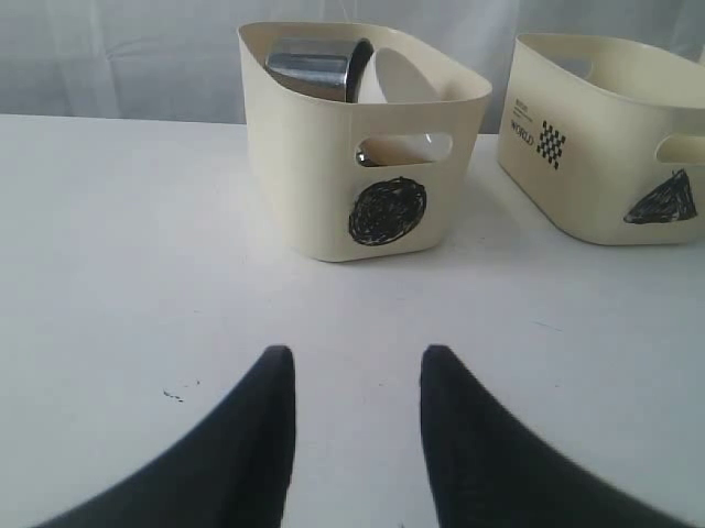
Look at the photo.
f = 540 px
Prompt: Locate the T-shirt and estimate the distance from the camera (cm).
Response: Can't see any T-shirt

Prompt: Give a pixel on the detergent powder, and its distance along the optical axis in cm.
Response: No detergent powder visible

